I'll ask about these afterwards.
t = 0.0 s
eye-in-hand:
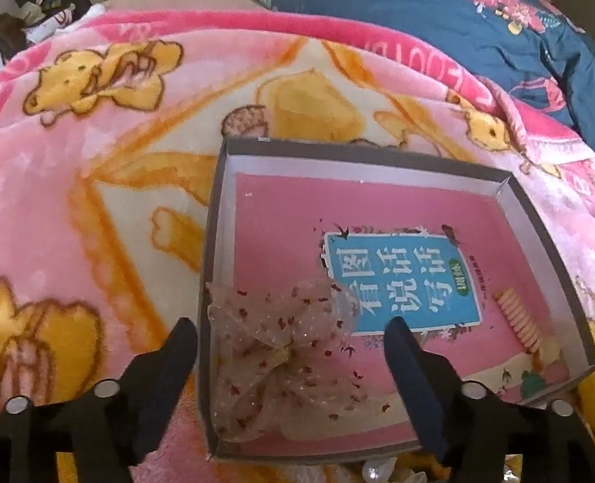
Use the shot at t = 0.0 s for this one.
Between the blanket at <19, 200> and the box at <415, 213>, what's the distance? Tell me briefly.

About 36.5 cm.

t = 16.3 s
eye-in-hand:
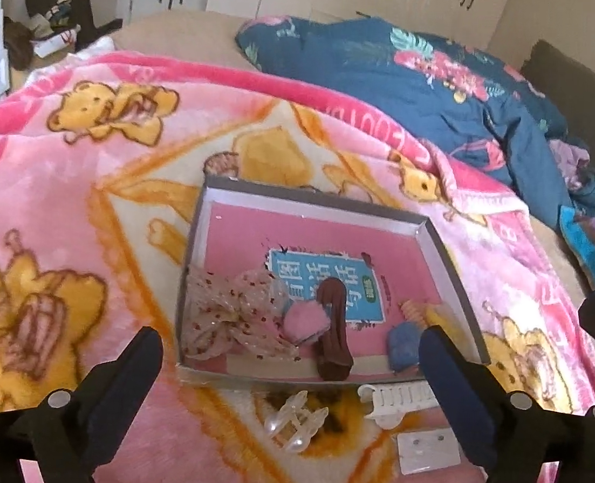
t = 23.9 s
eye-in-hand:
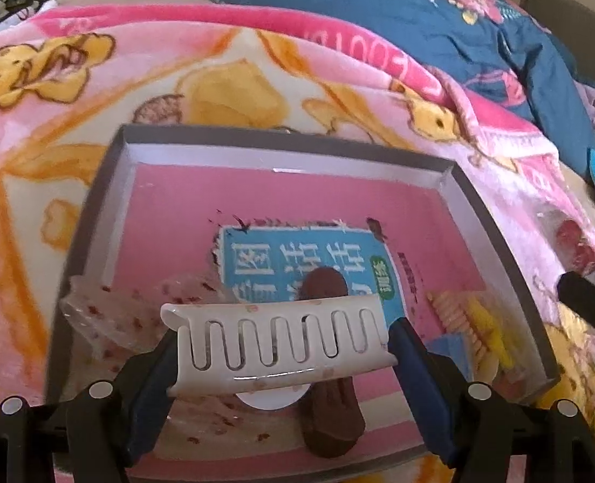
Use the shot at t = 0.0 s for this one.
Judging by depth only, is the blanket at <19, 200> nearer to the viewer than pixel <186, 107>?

yes

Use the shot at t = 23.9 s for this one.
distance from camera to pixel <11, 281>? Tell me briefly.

Close to 15.4 cm.

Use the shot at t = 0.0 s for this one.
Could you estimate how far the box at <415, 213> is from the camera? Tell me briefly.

It's roughly 29.0 cm from the lens.

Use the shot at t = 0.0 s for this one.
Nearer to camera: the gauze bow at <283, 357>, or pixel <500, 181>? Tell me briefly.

It looks like the gauze bow at <283, 357> is nearer.

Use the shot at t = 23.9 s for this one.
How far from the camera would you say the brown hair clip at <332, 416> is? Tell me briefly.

Close to 14.6 cm.

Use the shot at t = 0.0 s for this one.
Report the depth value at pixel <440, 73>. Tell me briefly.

42.1 cm.

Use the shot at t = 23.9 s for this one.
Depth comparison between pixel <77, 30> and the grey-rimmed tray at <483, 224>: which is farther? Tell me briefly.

Pixel <77, 30> is further away.

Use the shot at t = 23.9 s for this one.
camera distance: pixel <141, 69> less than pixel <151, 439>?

no

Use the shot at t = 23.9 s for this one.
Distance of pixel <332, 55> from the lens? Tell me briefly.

It's 40.0 cm away.

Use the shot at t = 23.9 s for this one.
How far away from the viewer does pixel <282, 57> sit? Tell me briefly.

About 39.6 cm from the camera.

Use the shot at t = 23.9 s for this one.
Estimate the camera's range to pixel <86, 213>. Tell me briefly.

16.3 cm, roughly.

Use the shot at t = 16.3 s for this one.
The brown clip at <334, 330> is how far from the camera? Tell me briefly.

Approximately 30.6 cm.

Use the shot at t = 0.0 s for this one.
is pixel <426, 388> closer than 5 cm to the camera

no

